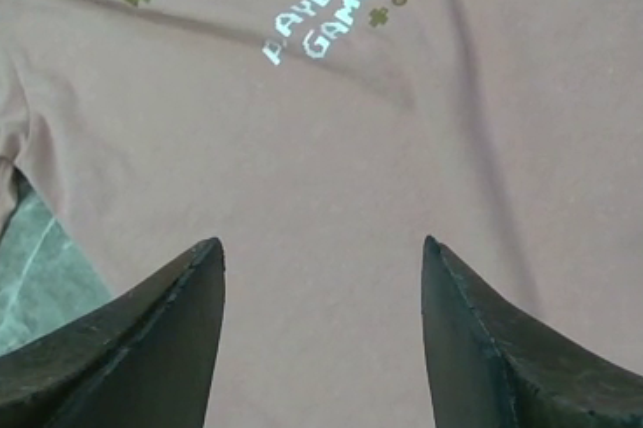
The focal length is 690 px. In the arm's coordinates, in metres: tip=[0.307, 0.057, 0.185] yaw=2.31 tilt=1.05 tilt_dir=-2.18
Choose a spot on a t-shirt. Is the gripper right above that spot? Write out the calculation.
T-shirt: at (317, 11)
Going straight down, the gripper lands at: (477, 263)
Gap right in the image: about -0.078 m
Gap up in the image: about 0.128 m
Image right, in the arm's axes = (cos(yaw), sin(yaw)) = (cos(2.31), sin(2.31)) = (-0.674, 0.739)
Image up, in the arm's axes = (-sin(yaw), cos(yaw)) = (-0.739, -0.674)
Move = gap right * image right + gap up * image up = -0.078 * (-0.674, 0.739) + 0.128 * (-0.739, -0.674) = (-0.042, -0.144) m
Target = tip + move = (0.307, 0.057) + (-0.042, -0.144) = (0.265, -0.087) m
Distance to move = sqrt((-0.042)^2 + (-0.144)^2) = 0.150 m
Lined up (within 0.02 m)? 0.150 >= 0.02, so no
